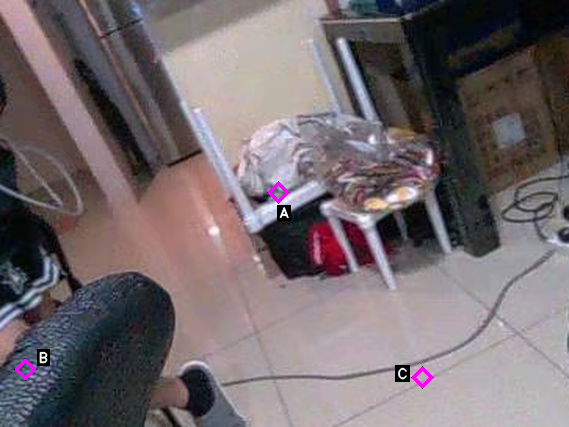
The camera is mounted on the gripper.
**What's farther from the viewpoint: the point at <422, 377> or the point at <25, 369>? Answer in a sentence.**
Between the point at <422, 377> and the point at <25, 369>, the object deeper in the scene is the point at <422, 377>.

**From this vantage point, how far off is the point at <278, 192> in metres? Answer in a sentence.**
The point at <278, 192> is at a depth of 2.03m.

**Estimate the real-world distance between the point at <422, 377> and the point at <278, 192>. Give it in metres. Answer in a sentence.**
Measured in 3D, the distance from the point at <422, 377> to the point at <278, 192> is 0.83m.

